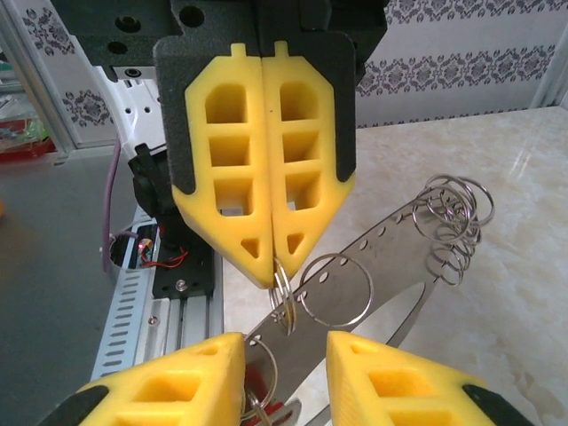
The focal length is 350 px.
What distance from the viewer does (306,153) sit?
103 mm

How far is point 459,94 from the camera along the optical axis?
74.9cm

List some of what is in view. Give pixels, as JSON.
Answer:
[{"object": "flat grey band", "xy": [390, 253]}]

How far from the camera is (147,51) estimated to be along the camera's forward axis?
10.9 centimetres

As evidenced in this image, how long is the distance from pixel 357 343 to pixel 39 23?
0.713 meters

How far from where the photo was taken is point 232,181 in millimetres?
92

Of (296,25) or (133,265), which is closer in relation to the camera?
(296,25)

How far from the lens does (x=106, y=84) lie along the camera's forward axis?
1.128ft

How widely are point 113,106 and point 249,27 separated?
1.041ft

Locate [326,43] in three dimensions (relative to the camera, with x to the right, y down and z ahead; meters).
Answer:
(0.011, -0.046, 0.092)

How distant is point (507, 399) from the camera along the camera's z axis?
0.305 meters

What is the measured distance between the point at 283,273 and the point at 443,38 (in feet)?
2.431

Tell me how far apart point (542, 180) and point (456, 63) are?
0.309 meters

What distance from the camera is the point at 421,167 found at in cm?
57.9

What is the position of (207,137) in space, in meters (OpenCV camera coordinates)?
(-0.019, -0.020, 0.088)

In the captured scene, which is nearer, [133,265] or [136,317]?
[136,317]

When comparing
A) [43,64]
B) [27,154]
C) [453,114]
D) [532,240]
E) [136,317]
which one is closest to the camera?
[136,317]

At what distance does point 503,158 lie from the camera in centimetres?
58.7
